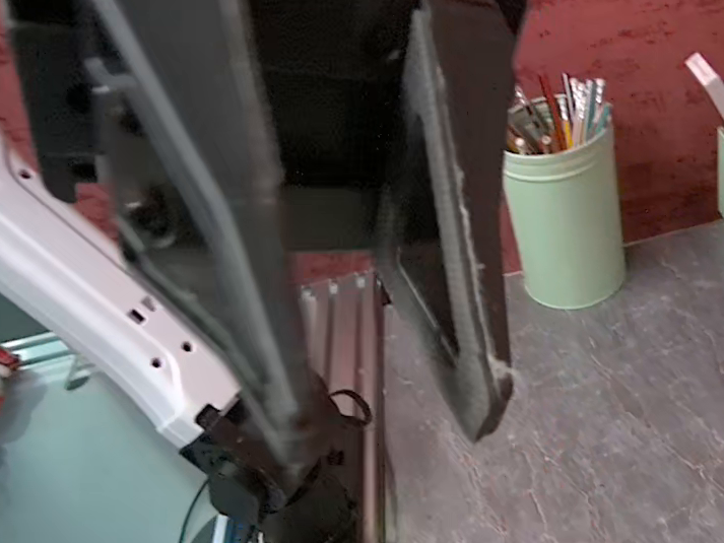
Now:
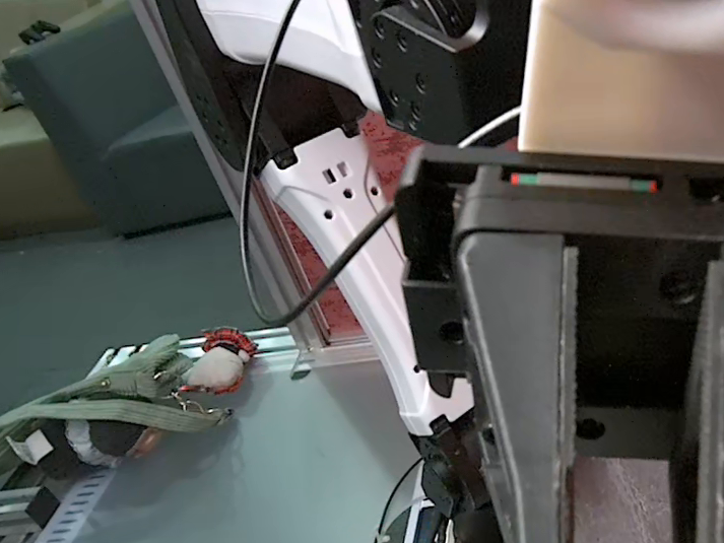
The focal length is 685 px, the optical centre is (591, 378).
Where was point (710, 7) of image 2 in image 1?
moved
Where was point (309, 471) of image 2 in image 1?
[91, 494]
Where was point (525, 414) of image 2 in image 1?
moved
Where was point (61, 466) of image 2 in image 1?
out of view
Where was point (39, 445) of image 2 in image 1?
out of view
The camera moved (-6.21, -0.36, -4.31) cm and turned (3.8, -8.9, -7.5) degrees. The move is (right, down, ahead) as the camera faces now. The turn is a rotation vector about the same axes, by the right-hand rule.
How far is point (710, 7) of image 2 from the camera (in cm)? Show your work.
Same point in image 1: it moved, so can't triangulate
Depth ≈ 8.8 cm
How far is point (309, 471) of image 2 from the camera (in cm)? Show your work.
Same point in image 1: (91, 494)
Lens distortion: small, but non-square pixels can throw off triangulation
Depth ≈ 68.3 cm
